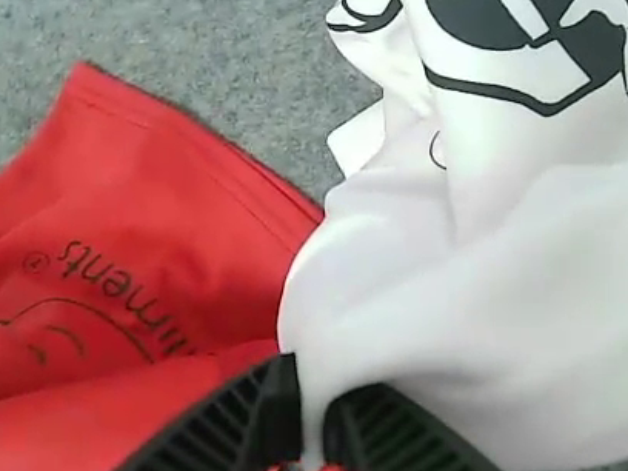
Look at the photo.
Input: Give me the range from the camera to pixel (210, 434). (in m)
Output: 0.108
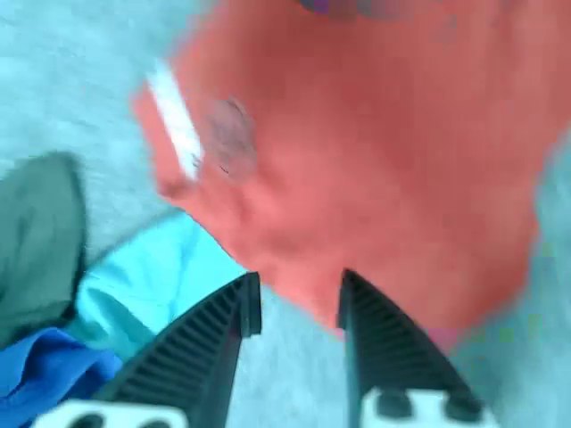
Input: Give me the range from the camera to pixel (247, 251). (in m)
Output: 0.220
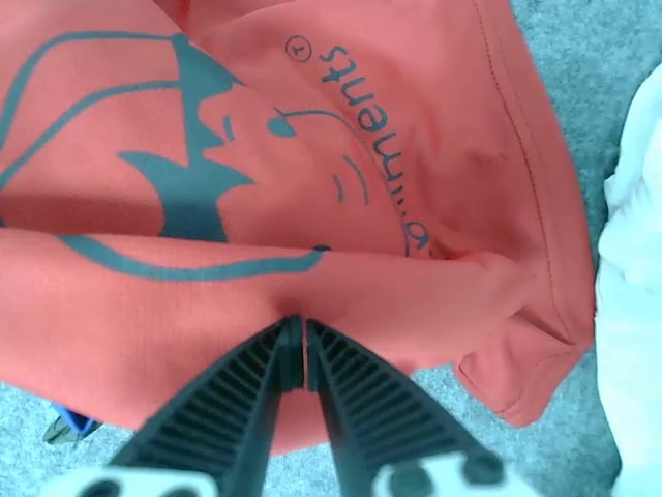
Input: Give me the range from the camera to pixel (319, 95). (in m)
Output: 0.206
